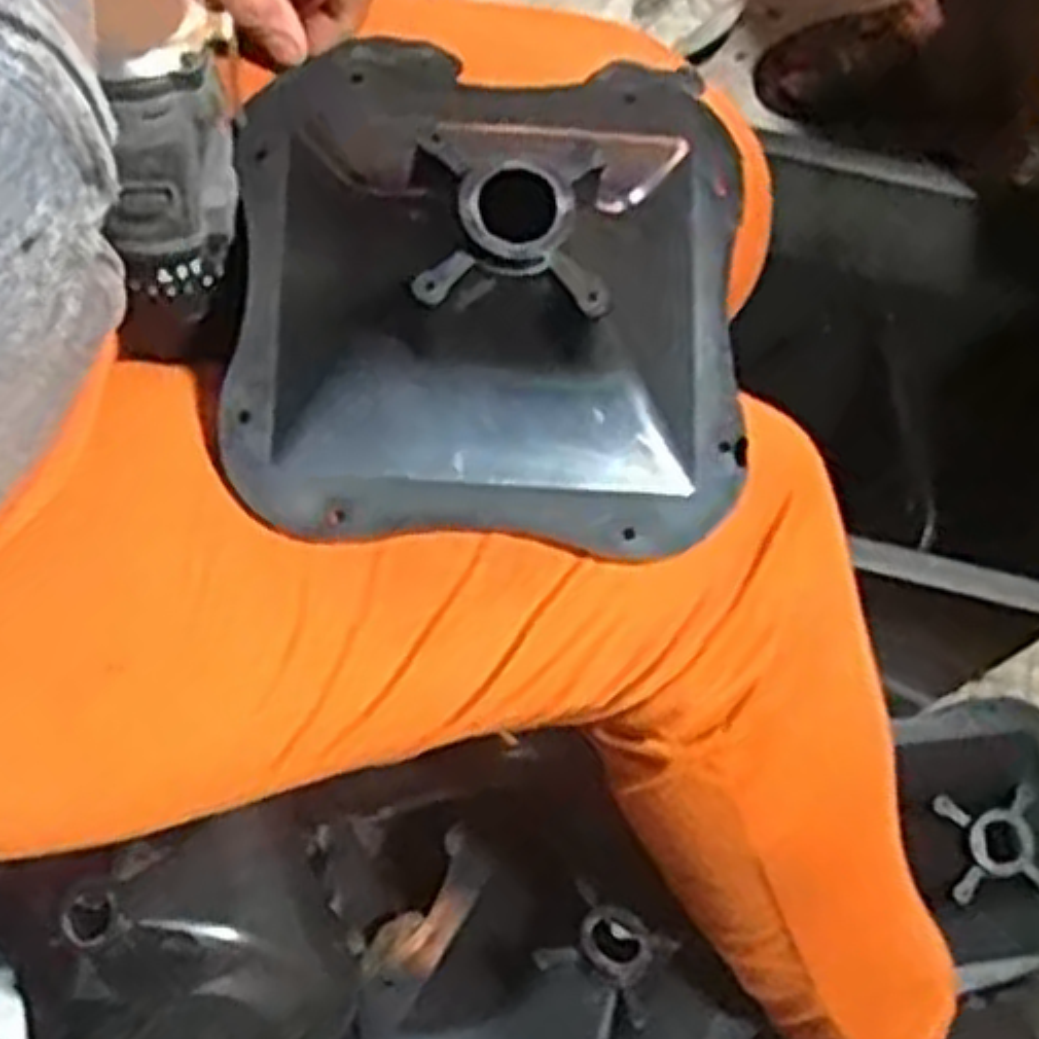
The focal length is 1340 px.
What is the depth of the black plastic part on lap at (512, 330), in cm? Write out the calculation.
Endpoints: (217, 391), (740, 391)
Physical span ≈ 18.2 cm
Apparent span = 740 - 217 = 523 px
Depth = focal length · physical span / apparent span = 1340 · 18.2 / 523 = 46.6 cm
